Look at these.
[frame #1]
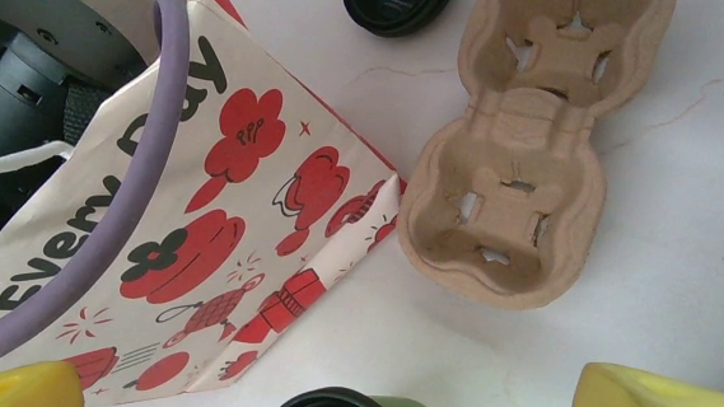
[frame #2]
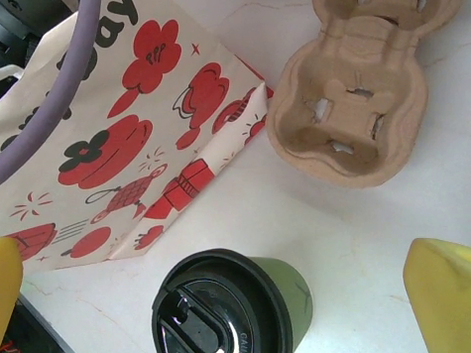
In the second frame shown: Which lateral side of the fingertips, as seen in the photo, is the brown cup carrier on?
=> right
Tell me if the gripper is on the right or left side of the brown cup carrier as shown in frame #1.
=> left
